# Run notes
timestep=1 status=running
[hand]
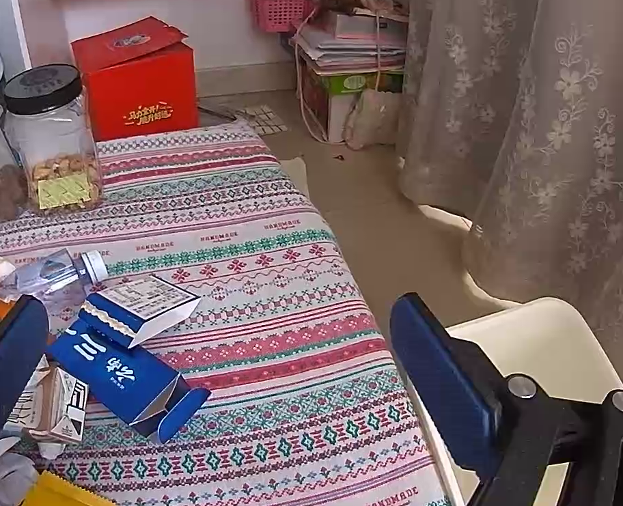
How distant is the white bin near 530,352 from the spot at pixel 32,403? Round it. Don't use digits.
fifty-one centimetres
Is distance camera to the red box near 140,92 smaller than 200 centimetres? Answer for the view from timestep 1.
yes
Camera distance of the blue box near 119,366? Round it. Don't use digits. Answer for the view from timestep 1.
twenty-nine centimetres
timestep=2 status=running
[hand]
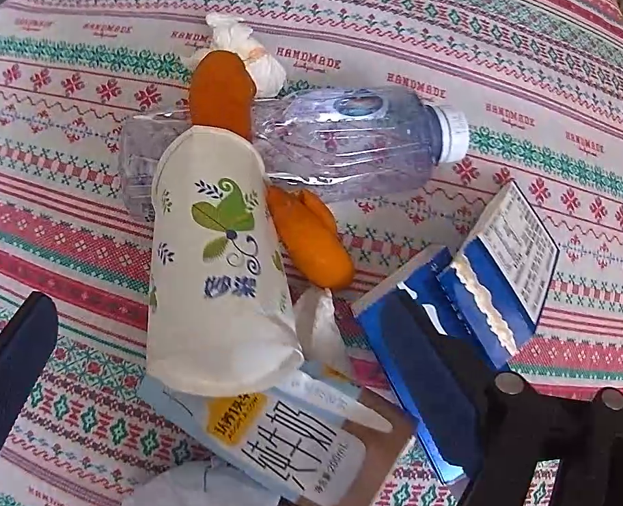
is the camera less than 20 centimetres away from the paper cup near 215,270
yes
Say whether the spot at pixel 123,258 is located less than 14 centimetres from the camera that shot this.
no
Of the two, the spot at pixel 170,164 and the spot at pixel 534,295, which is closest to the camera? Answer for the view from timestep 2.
the spot at pixel 170,164
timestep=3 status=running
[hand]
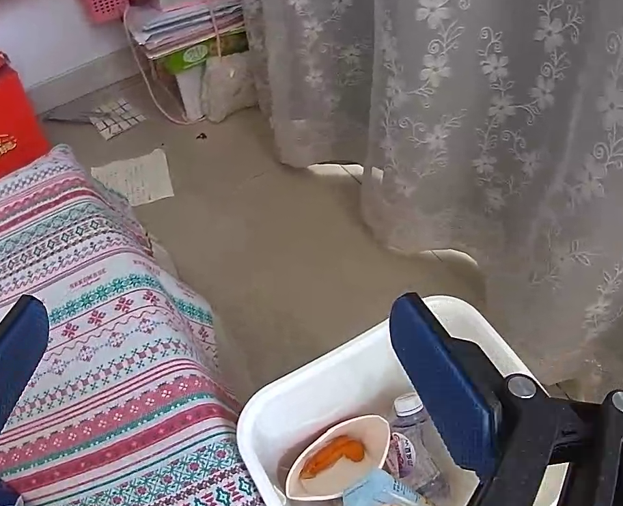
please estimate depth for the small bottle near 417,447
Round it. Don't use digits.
forty-seven centimetres
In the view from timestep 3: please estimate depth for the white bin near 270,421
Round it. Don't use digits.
thirty-three centimetres
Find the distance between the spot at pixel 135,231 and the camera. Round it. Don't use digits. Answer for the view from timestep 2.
twenty-two centimetres
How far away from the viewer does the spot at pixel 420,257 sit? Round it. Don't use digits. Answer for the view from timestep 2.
twenty-two centimetres
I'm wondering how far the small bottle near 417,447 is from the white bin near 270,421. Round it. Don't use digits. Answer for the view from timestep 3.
twenty-four centimetres
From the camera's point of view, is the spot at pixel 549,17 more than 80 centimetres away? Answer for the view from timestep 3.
no
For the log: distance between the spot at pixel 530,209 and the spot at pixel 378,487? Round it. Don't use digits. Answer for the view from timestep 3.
thirty-five centimetres
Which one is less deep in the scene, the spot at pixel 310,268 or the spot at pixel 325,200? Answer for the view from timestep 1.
the spot at pixel 310,268
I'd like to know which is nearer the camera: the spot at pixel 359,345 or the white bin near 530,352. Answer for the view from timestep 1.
the spot at pixel 359,345
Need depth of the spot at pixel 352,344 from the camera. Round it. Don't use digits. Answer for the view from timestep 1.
thirty-seven centimetres
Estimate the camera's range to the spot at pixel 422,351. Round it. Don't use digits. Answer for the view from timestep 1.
ten centimetres
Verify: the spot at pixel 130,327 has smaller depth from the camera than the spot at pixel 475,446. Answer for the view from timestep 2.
no
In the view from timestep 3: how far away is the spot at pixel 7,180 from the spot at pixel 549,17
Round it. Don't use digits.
seventy centimetres
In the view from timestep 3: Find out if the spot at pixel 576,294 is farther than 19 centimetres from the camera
yes
